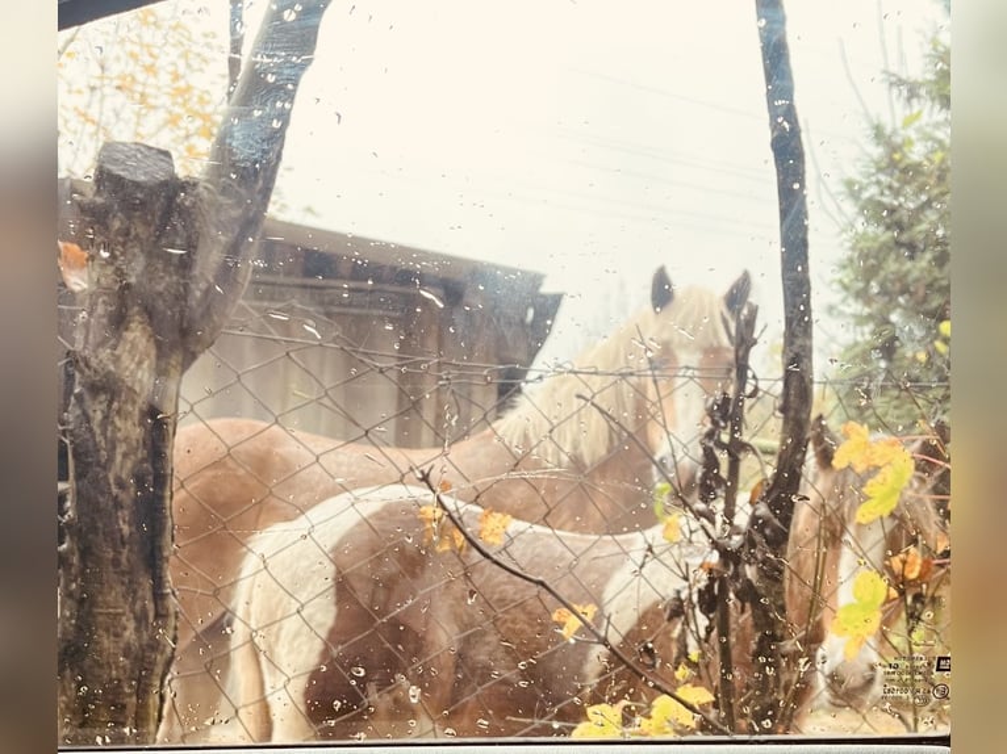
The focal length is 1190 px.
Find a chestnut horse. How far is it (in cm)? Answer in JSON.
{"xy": [491, 468], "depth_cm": 316.9}
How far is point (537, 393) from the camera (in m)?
3.176
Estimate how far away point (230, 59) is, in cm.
312.2
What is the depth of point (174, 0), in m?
3.095
